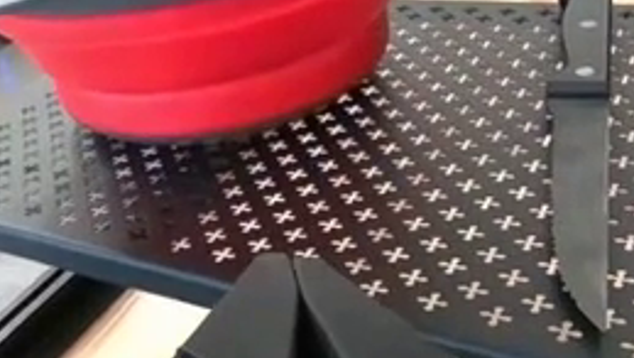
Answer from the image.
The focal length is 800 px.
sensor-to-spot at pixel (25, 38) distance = 25.3 centimeters
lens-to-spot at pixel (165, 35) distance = 23.7 centimeters
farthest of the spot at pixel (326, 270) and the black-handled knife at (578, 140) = the black-handled knife at (578, 140)
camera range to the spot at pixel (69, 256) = 25.1 centimeters
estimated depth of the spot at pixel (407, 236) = 22.9 centimeters
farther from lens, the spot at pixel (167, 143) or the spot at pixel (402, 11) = the spot at pixel (402, 11)
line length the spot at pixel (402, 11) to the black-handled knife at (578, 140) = 13.9 centimeters
